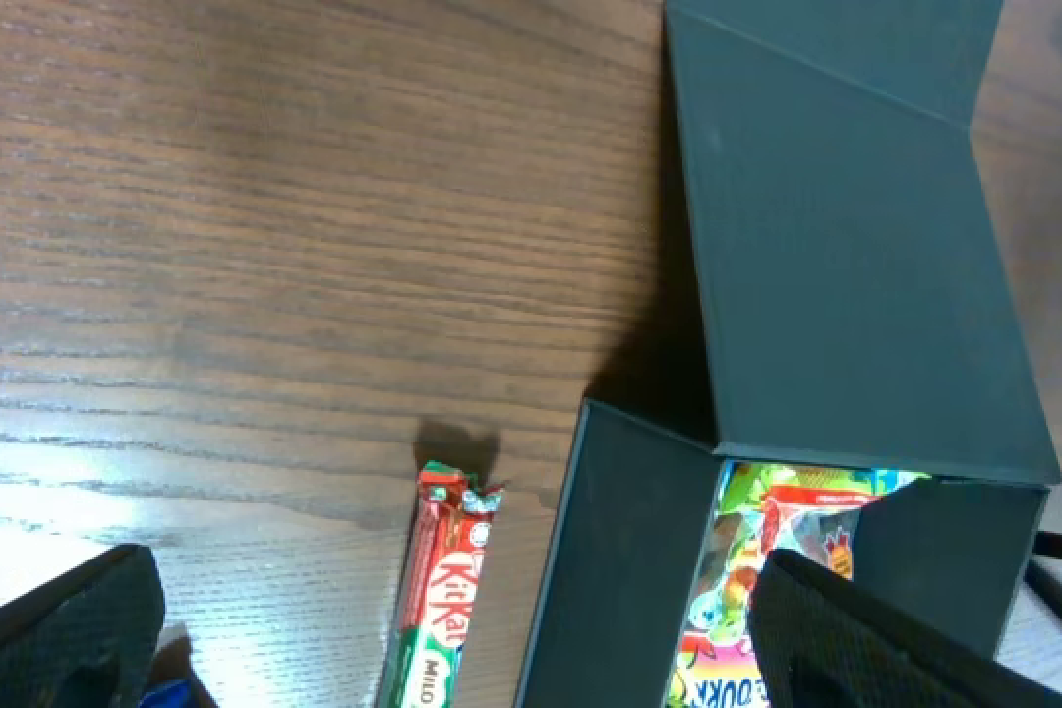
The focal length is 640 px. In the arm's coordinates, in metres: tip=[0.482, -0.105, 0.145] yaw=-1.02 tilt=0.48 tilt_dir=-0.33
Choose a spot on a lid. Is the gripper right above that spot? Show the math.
Lid: pixel (872, 372)
Where the gripper would land: (294, 385)
Gap right in the picture ≈ 0.210 m
Gap up in the picture ≈ 0.005 m
Picture right, in the arm's axes = (cos(yaw), sin(yaw)) = (cos(-1.02), sin(-1.02)) = (0.523, -0.852)
Picture up, in the arm's axes = (-sin(yaw), cos(yaw)) = (0.852, 0.523)
Move = gap right × picture right + gap up × picture up = 0.210 × (0.523, -0.852) + 0.005 × (0.852, 0.523) = (0.114, -0.176) m
Goal = tip + move = (0.482, -0.105) + (0.114, -0.176) = (0.596, -0.281) m
Distance to move = √(0.114² + (-0.176)²) = 0.210 m
Lined up (within 0.02 m)? 0.210 ≥ 0.02, so no
